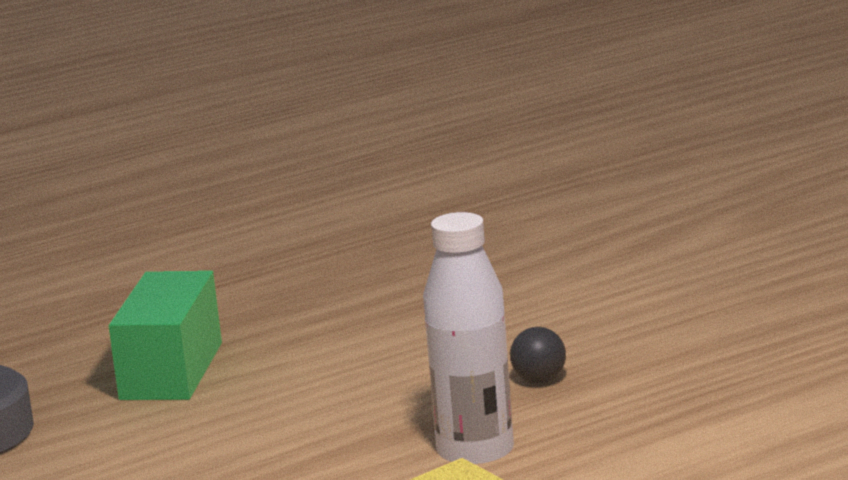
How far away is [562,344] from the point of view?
4.690ft

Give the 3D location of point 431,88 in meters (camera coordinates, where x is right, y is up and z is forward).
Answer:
(0.007, 0.136, 2.027)

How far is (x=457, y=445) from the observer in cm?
134.1

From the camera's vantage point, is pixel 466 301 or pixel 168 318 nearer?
pixel 466 301

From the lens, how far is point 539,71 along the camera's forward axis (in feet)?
6.719

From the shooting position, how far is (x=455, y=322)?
4.296ft

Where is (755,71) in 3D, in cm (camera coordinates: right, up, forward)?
(29.3, 14.9, 199.7)

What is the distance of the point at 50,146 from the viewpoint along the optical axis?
1.961 metres

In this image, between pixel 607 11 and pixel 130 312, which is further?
pixel 607 11

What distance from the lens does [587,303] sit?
1.551 m

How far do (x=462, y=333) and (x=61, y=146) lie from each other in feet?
2.432

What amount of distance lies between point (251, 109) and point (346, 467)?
0.715m

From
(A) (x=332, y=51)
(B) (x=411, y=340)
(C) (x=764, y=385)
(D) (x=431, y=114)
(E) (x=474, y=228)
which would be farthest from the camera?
(A) (x=332, y=51)

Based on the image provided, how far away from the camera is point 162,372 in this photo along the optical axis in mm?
1452

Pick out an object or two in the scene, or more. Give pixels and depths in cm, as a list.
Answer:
- bottle (467, 345): 131.4 cm

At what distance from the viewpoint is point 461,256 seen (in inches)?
51.36

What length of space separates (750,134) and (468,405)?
598 mm

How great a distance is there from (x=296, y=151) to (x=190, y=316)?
45.4 cm
